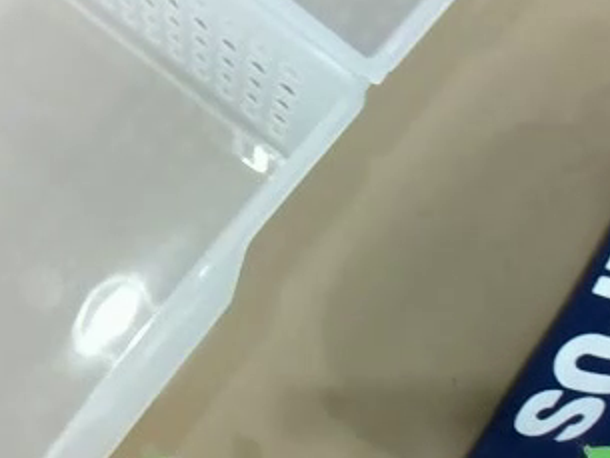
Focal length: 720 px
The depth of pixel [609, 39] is 12 inches.
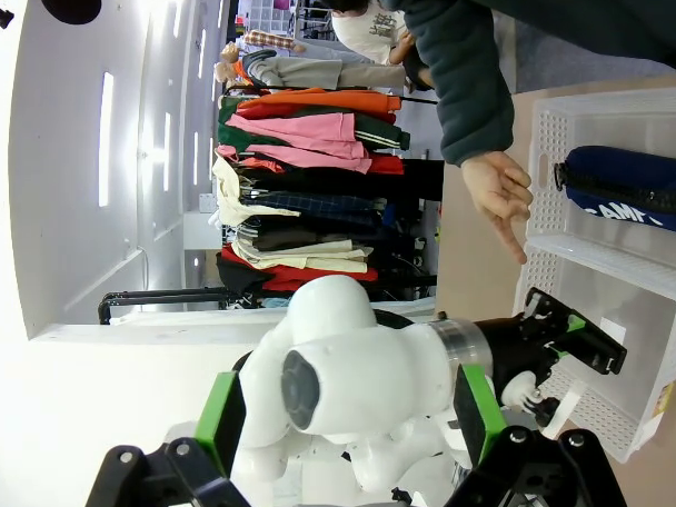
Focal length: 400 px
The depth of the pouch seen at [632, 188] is 14 inches.
